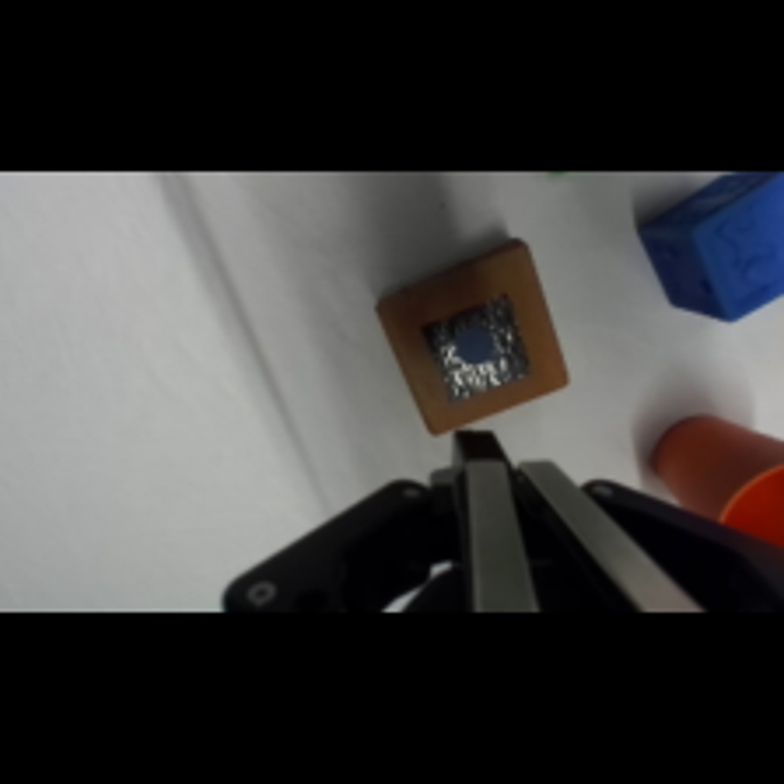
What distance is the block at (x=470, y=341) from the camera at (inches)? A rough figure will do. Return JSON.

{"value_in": 10}

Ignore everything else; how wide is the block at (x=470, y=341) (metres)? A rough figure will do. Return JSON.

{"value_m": 0.09}

